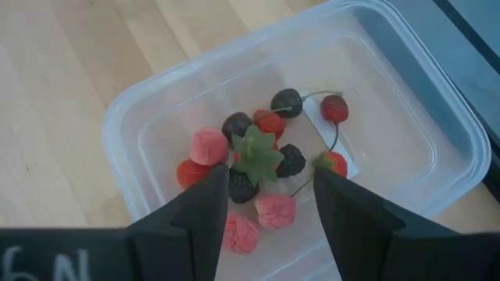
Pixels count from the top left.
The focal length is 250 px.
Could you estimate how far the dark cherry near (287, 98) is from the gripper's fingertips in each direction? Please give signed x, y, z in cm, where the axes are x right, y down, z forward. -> 1.8, -5.0, 8.3
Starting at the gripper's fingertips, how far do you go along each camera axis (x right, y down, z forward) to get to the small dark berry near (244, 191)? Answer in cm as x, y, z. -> -1.5, 1.7, 6.6
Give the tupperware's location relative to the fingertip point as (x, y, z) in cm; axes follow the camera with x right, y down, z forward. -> 7.7, -10.2, 11.9
